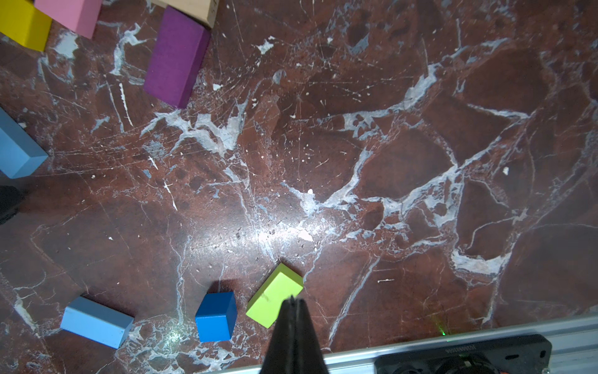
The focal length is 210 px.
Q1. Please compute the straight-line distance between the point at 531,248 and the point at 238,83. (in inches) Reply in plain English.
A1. My estimate is 13.1 inches.

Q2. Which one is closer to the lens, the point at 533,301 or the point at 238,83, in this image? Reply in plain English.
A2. It's the point at 238,83.

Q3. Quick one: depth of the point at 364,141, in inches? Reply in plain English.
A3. The camera is 7.6 inches from the point at 364,141.

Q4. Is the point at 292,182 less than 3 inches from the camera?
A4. no

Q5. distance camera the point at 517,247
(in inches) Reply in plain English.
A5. That's 8.7 inches.

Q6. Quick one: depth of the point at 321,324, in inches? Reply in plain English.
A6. Around 9.5 inches.

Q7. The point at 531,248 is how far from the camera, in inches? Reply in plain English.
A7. It's about 8.7 inches away.

